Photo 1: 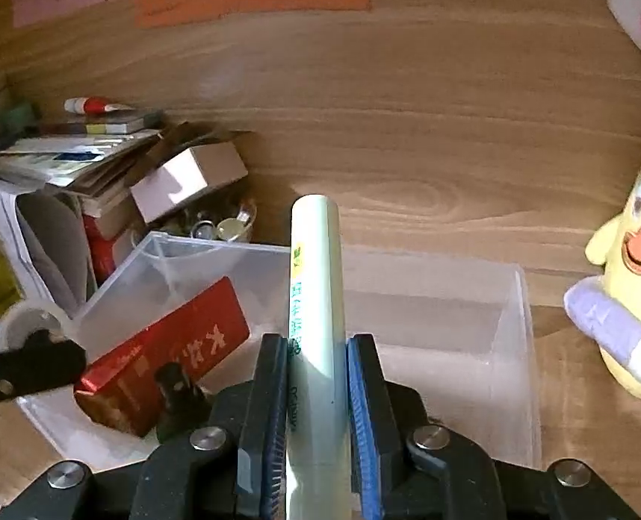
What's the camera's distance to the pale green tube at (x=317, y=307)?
That's 12.5 centimeters.
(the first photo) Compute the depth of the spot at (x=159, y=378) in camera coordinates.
Somewhere near 18.8 centimeters.
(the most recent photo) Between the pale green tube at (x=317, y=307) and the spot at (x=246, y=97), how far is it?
roughly 28.7 centimeters
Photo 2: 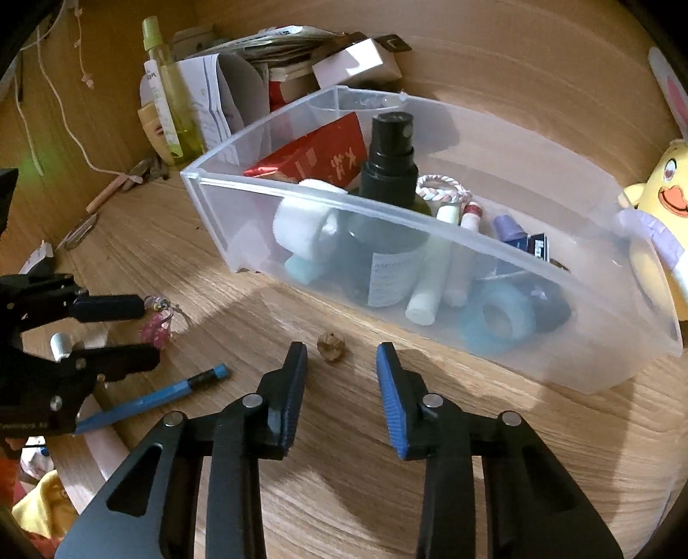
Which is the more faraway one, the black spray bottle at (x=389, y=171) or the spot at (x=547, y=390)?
The farther one is the spot at (x=547, y=390).
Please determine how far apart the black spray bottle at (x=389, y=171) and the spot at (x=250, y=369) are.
Close to 11.3 centimeters.
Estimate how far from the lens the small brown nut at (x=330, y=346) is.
Roughly 13.0 centimeters.
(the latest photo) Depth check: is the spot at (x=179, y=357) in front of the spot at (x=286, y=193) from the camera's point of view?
No
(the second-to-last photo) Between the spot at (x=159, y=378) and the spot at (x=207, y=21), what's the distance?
roughly 28.6 centimeters
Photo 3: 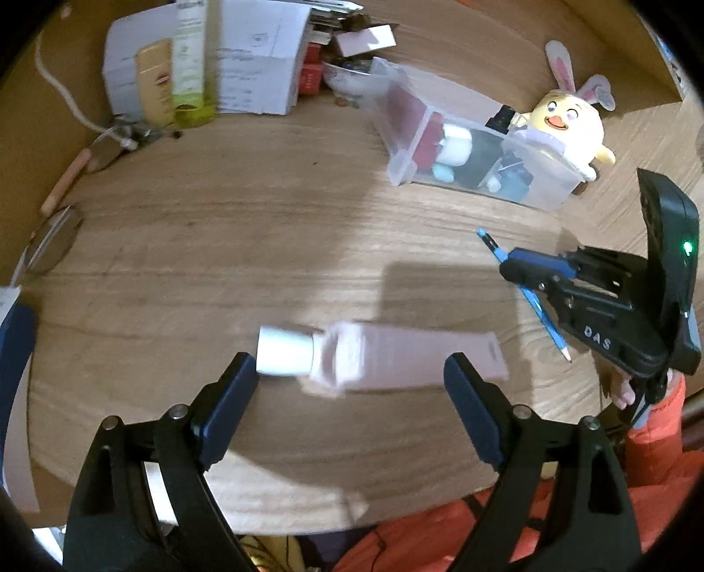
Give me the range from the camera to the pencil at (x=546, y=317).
Roughly 17.7 centimeters.
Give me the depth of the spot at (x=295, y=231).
Roughly 16.9 centimeters.
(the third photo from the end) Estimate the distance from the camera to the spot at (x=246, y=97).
Maybe 36.3 centimeters.
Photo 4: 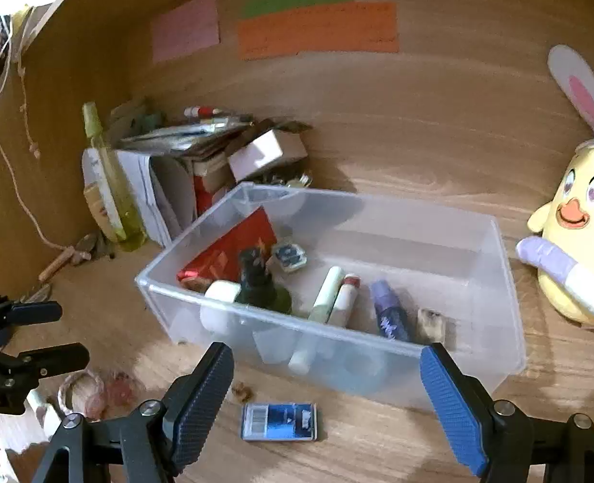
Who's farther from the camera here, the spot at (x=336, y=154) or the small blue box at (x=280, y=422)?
The spot at (x=336, y=154) lies farther out.
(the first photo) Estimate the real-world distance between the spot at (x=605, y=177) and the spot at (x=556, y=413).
It comes to 18.1 centimeters.
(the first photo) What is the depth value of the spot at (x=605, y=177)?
Estimated at 30.3 centimeters.
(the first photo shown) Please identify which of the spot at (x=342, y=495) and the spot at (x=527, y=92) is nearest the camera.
Closer: the spot at (x=342, y=495)
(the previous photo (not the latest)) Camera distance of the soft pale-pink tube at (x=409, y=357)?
Looks like 12.8 centimeters.
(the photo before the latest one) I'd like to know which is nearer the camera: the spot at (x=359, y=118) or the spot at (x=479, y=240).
The nearer one is the spot at (x=479, y=240).
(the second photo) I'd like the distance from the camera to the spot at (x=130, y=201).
Somewhere near 25.3 centimeters.
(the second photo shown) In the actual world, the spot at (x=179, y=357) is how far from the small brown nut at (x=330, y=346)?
Close to 9.0 centimeters.
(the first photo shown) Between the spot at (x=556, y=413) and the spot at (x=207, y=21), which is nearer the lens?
The spot at (x=556, y=413) is nearer.
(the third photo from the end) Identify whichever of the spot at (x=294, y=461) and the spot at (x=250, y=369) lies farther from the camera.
I think the spot at (x=250, y=369).
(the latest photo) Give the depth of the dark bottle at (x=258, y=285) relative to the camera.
The camera is 17.8 centimeters from the dark bottle at (x=258, y=285).
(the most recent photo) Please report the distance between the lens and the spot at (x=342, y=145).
Somewhere near 36.2 centimeters.
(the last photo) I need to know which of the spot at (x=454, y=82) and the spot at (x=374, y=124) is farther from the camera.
The spot at (x=374, y=124) sits farther back.
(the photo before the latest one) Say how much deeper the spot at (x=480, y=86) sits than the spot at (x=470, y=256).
15.1 centimeters, approximately.
